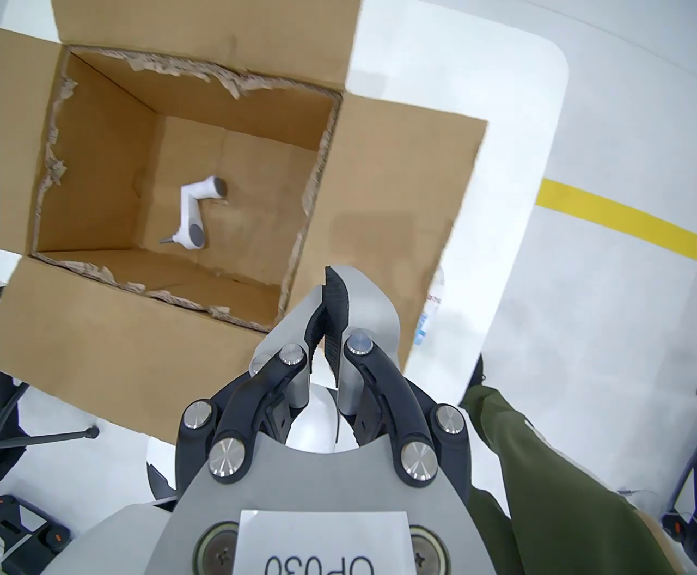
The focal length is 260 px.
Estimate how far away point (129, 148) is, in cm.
36.2
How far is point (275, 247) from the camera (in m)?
0.399
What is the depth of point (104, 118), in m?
0.312
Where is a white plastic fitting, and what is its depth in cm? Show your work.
Position in the image: (189, 234)
Endpoints: (182, 245), (209, 176)
Size in pixels = √((209 − 182)² + (245 − 176)²) = 74 px
True size ≈ 10.7 cm
Distance from the camera = focal length × true size ÷ size in pixels = 260 × 10.7 ÷ 74 = 37.6 cm
